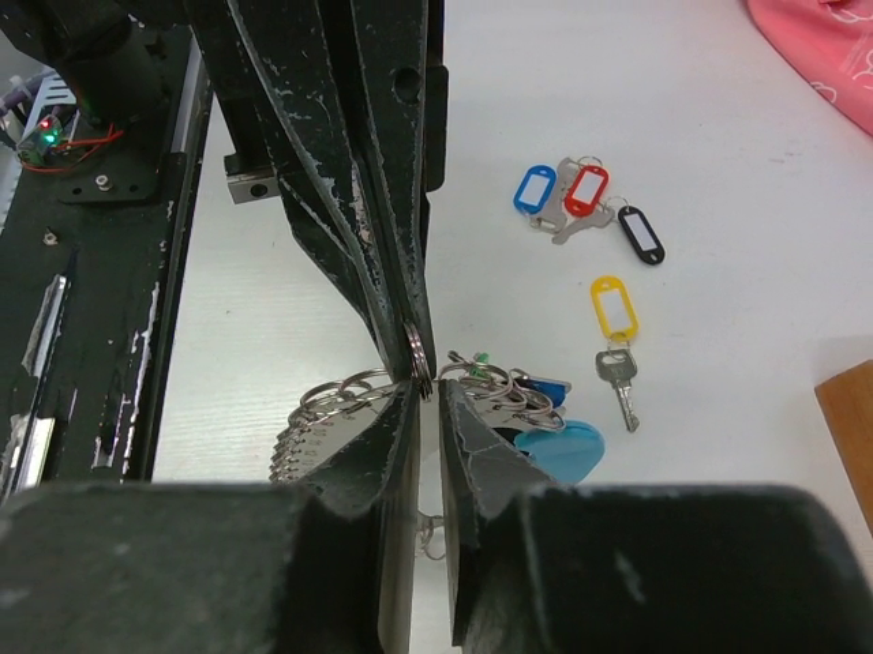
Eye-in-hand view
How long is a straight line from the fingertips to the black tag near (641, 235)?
10.9 inches
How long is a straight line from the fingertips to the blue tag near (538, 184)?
11.1 inches
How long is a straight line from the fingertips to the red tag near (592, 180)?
11.8 inches
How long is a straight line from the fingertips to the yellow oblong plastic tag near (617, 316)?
9.1 inches
